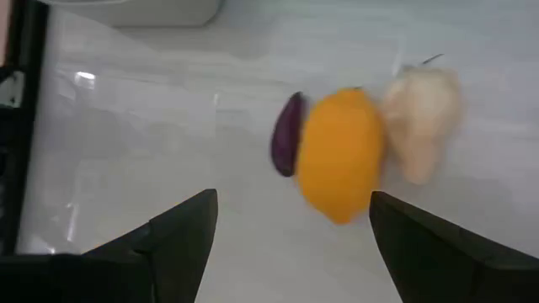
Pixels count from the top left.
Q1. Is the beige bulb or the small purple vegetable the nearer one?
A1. the beige bulb

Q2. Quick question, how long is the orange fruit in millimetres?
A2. 77 mm

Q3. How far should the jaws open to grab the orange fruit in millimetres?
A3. 46 mm

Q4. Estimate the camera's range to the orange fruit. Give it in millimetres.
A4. 148 mm

